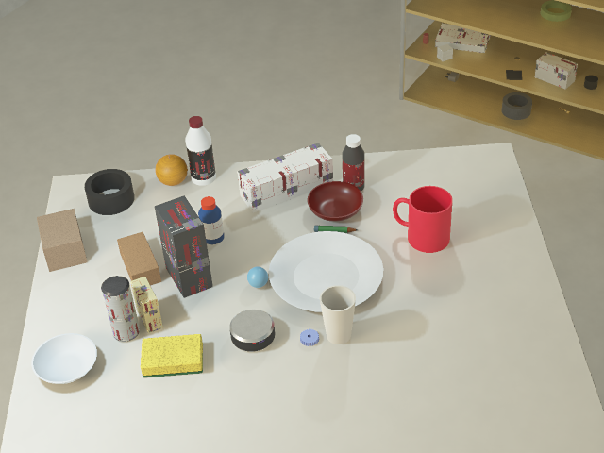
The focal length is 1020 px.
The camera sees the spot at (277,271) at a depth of 2.08 metres.
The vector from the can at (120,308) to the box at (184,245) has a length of 0.17 metres.
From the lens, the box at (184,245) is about 1.97 metres away.
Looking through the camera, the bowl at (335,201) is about 2.25 metres away.
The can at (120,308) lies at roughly 1.91 metres from the camera.
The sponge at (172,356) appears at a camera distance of 1.90 metres.
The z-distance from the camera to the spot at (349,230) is 2.17 metres.
